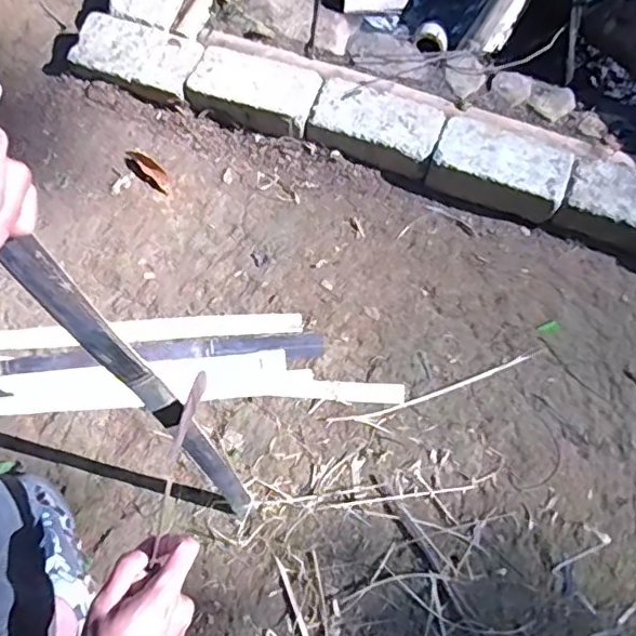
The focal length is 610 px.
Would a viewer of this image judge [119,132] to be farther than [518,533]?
Yes

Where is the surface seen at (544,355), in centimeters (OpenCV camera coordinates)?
(33.7, 5.7, 92.9)

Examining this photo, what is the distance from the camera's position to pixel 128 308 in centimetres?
92.5

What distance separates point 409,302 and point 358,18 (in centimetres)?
54.9

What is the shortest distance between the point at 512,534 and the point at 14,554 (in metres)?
0.606

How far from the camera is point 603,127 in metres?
1.044

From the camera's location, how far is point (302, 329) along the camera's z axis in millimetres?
929

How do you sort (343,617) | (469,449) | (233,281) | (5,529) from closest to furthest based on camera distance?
1. (5,529)
2. (343,617)
3. (469,449)
4. (233,281)

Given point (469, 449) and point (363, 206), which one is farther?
point (363, 206)

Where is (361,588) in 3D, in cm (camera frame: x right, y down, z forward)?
(5.6, 34.6, 76.5)

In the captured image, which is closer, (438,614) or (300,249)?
(438,614)

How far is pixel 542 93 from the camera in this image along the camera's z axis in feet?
3.529

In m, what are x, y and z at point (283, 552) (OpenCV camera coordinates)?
(-0.045, 0.306, 0.782)

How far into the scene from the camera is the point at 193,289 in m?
0.951

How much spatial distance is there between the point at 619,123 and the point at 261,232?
0.614 m

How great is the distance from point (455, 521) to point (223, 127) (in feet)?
2.388

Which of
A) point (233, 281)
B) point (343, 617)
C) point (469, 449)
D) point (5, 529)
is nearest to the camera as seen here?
point (5, 529)

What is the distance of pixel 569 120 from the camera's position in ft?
3.446

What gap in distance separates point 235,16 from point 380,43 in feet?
0.858

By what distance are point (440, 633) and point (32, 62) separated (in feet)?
3.647

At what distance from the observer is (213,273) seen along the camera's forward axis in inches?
38.09

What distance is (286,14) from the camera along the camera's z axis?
3.648 ft

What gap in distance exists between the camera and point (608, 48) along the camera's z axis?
1085 millimetres
